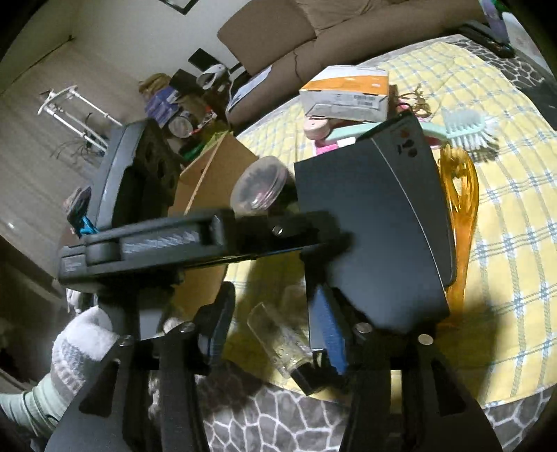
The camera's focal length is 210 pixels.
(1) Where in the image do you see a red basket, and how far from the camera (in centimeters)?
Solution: No red basket in this image
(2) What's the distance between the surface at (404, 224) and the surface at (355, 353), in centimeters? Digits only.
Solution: 9.5
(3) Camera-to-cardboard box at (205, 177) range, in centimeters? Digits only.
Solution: 31.5
